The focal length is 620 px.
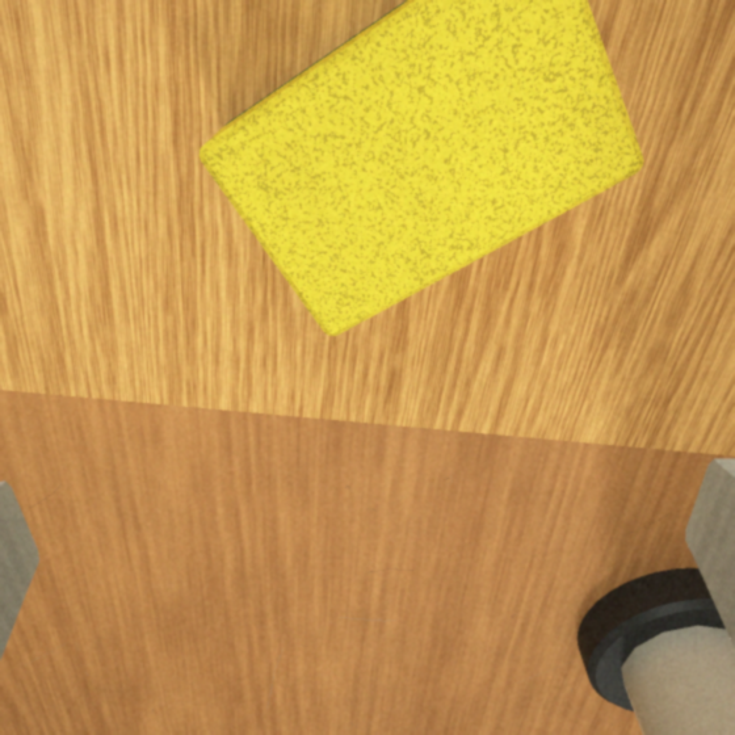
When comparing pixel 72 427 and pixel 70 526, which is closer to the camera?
pixel 72 427

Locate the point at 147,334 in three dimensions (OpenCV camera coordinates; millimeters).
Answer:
(-80, -12, 224)

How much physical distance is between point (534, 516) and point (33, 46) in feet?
0.82

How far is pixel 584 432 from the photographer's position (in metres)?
0.25

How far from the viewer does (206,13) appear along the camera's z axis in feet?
0.56

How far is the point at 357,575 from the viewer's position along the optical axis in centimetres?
29.2

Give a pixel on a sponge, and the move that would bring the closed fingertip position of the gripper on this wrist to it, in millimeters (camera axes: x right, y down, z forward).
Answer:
(424, 148), offset (15, -77, 65)

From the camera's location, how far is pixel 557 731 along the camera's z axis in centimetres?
36.2

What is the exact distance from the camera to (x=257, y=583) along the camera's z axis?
294mm

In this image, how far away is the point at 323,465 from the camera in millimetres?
257

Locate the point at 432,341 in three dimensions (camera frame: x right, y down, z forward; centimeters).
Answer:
(2.4, -0.9, 22.6)

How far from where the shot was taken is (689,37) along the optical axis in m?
0.18

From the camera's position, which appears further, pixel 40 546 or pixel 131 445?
pixel 40 546

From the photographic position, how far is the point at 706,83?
18.2 centimetres

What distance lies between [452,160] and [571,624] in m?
0.25

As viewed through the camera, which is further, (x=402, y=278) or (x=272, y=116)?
(x=402, y=278)

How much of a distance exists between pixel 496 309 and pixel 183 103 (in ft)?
0.40

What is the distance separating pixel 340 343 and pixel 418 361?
0.098 ft
